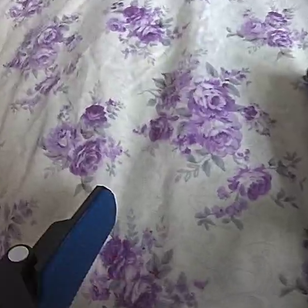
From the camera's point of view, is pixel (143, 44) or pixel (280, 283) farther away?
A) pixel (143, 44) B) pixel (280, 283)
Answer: A
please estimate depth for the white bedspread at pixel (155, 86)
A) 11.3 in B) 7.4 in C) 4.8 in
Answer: B
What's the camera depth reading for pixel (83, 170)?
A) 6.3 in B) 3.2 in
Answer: A
